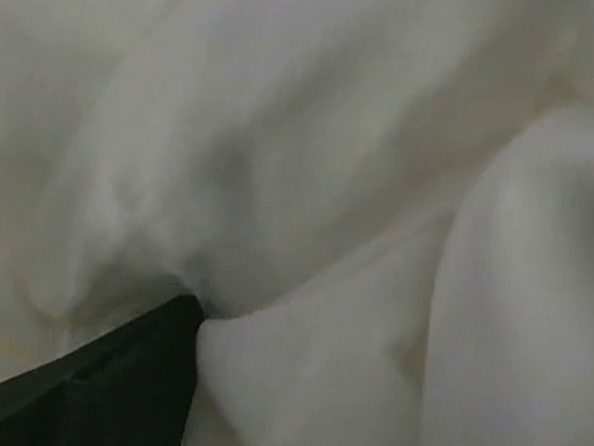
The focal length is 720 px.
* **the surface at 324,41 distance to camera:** 0.12 m
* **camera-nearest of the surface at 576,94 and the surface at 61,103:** The surface at 576,94
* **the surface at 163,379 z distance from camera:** 0.13 m
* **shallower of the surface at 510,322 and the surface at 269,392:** The surface at 510,322
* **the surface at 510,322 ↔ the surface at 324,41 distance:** 0.05 m
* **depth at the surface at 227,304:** 0.14 m
